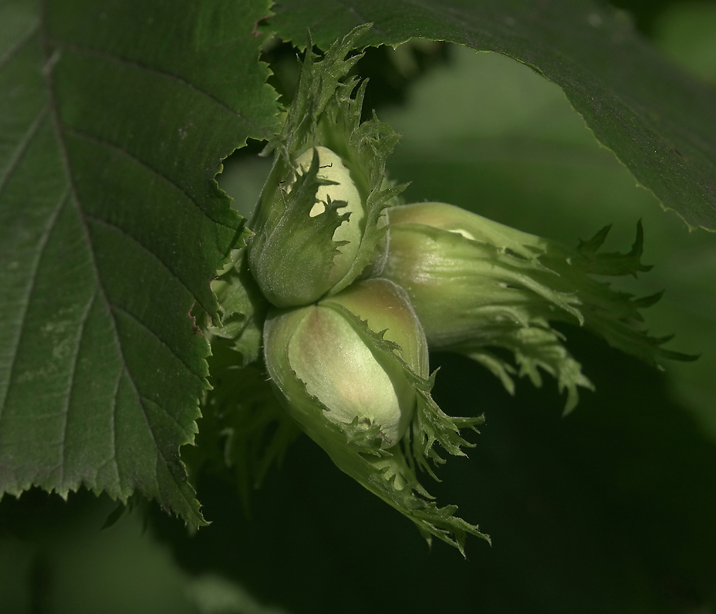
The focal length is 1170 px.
Input: how wide the unripe nut at [350, 358] is?
Output: 1.9 cm
